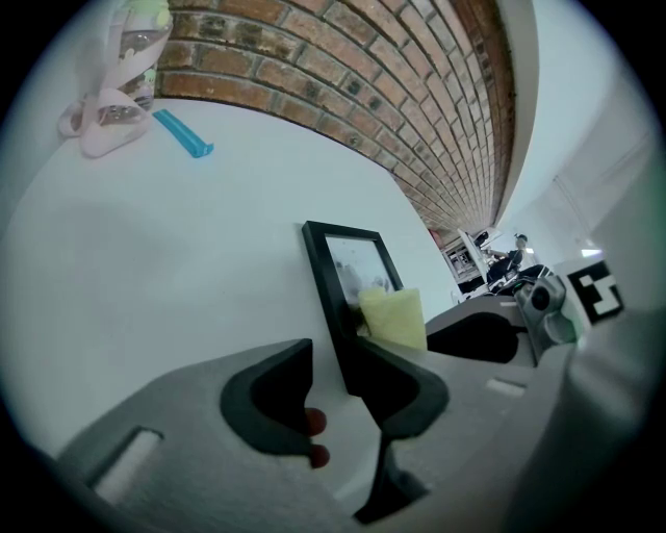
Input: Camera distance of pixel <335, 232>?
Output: The camera's distance to pixel <335, 232> comes out to 16.0 cm.
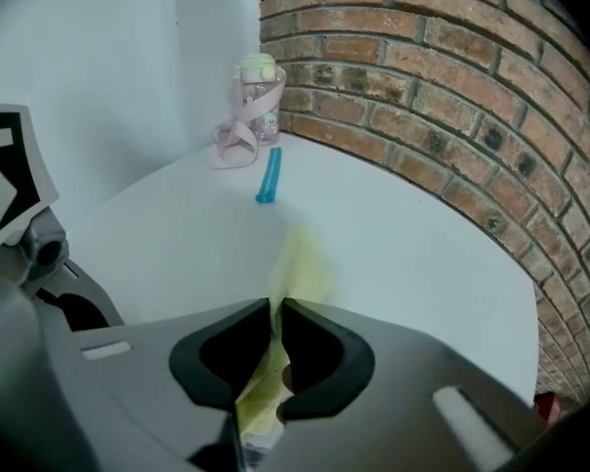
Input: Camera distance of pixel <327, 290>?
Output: The camera's distance to pixel <327, 290> comes out to 14.5 cm.
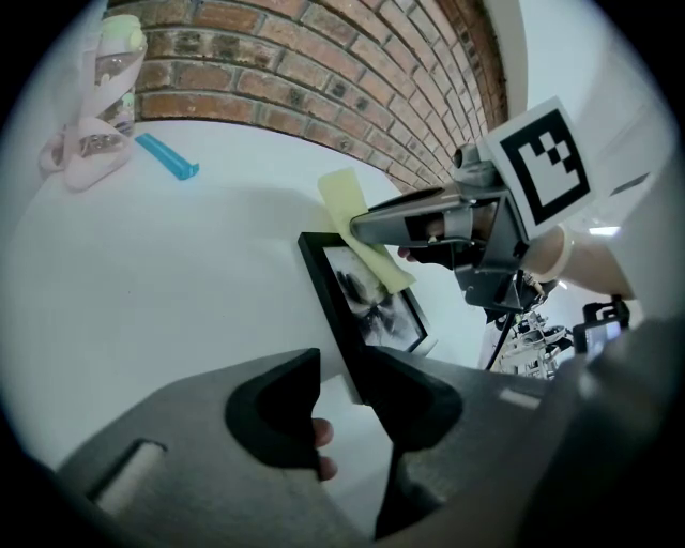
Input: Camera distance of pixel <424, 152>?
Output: The camera's distance to pixel <424, 152> comes out to 54.4 cm.
